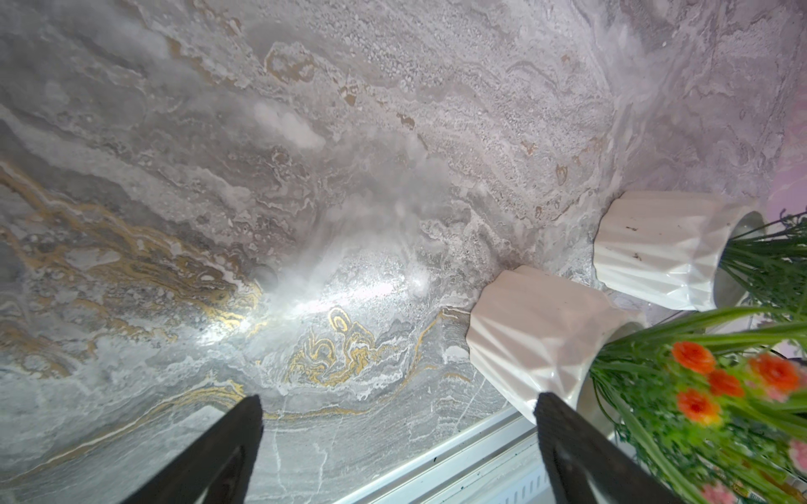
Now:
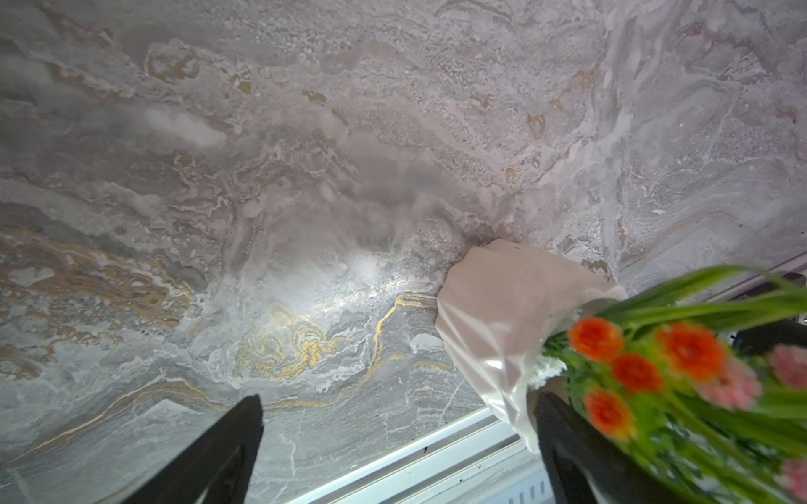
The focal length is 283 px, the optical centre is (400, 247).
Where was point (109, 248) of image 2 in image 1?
[187, 236]
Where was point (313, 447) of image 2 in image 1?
[342, 457]
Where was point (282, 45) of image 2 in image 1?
[388, 69]
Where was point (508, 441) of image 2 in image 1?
[501, 449]
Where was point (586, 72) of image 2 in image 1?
[598, 138]
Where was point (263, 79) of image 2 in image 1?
[367, 95]
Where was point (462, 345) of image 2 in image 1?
[506, 356]
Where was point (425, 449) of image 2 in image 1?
[435, 459]
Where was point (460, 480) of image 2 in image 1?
[461, 488]
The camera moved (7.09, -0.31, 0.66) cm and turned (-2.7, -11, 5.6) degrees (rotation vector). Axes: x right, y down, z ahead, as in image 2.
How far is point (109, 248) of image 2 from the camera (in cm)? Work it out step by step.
Same point in image 1: (187, 236)
Lens distortion: small
Without the rotation = (187, 236) rotated by (2.7, 11, -5.6) degrees = (261, 241)
Disparity in x = 261 - 109 = 152 px
Pixels from centre = 261 - 400 = -139 px
Depth = (focal length * move right - pixels from centre * move ahead) / disparity = (283 * 7.09 - (-139) * 0.66) / 152 = (2006.47 - (-91.74)) / 152 = 2098.21 / 152 = 13.8 cm
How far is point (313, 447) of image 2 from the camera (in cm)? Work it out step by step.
Same point in image 1: (342, 457)
Lens distortion: small, but non-square pixels can throw off triangulation
Depth ≈ 19.3 cm
